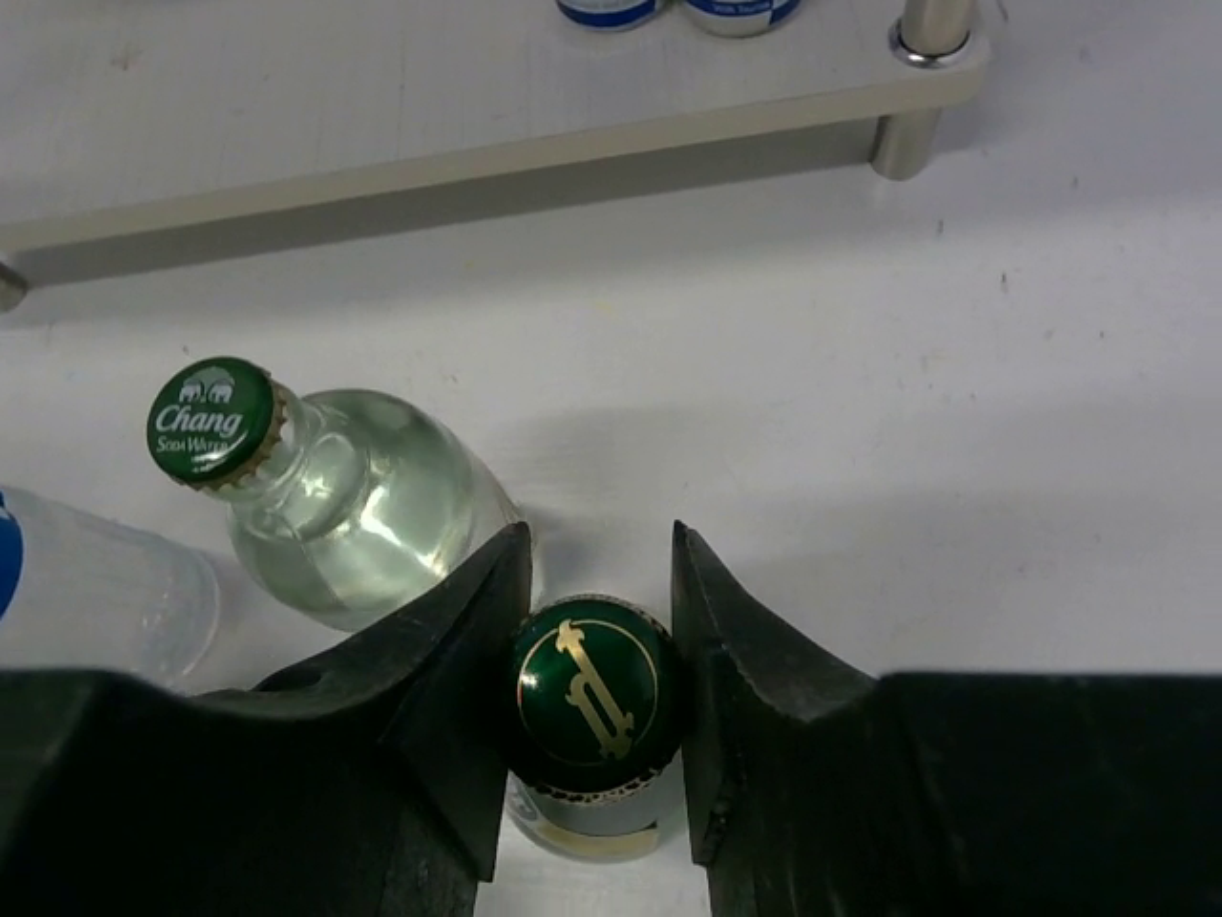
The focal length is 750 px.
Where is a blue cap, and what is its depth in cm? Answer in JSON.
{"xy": [10, 533], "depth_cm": 22.5}
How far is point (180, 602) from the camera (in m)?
0.295
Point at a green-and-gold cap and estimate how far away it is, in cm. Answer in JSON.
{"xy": [218, 415], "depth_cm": 14.7}
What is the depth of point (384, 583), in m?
0.199
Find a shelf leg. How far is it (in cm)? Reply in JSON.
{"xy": [14, 287], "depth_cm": 38.6}
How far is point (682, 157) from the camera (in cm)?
36.2
